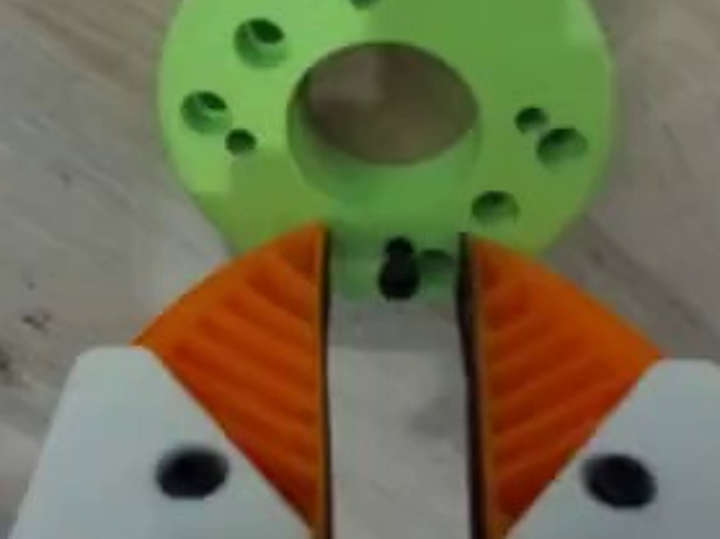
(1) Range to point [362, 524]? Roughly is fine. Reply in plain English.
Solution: Roughly 11 inches from the viewpoint.
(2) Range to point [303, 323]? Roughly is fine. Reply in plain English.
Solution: Roughly 7 inches from the viewpoint.
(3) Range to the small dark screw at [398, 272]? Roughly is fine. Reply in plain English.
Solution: Roughly 7 inches from the viewpoint.
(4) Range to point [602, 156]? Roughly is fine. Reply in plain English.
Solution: Roughly 7 inches from the viewpoint.
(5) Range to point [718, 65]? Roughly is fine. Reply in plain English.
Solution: Roughly 7 inches from the viewpoint.
